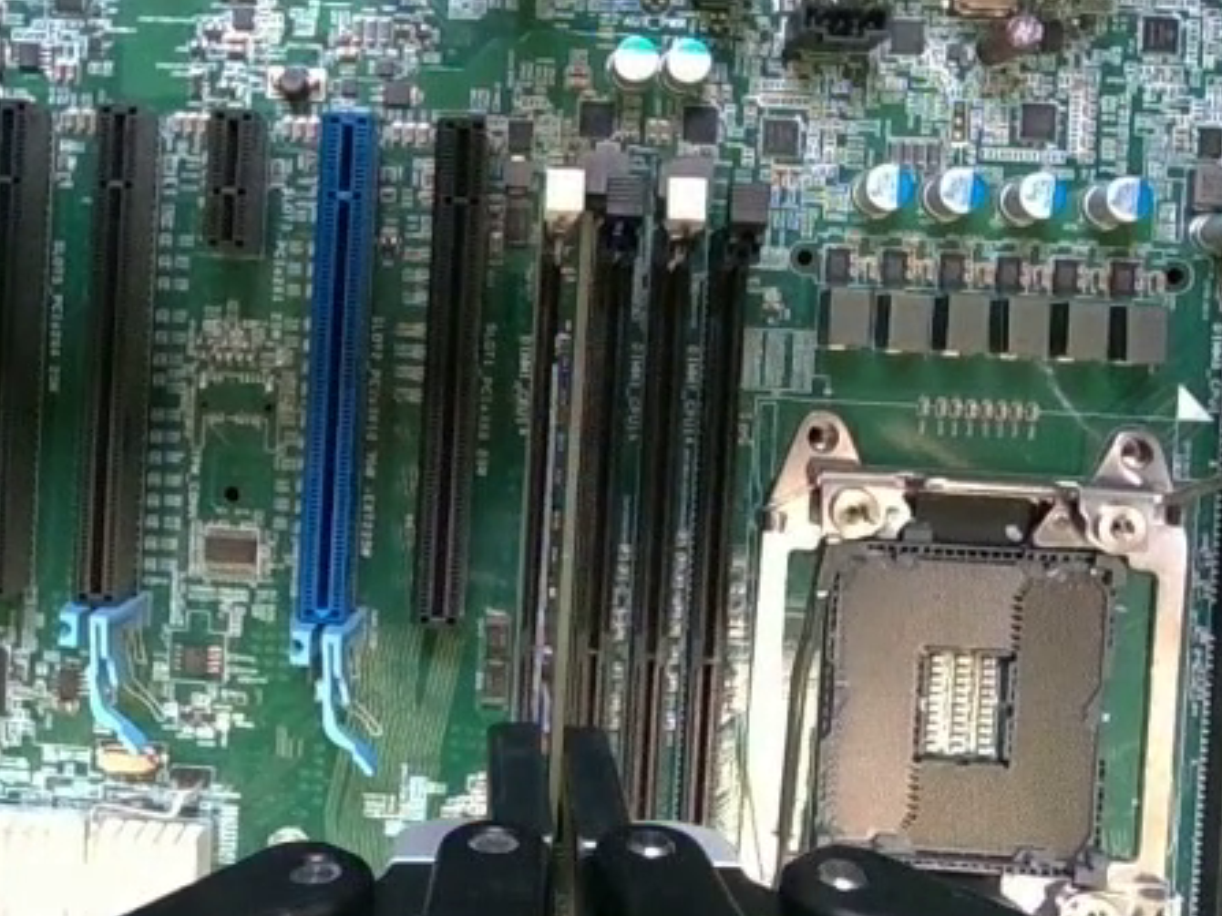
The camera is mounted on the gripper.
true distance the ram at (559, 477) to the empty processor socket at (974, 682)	0.084 m
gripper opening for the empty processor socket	0.049 m
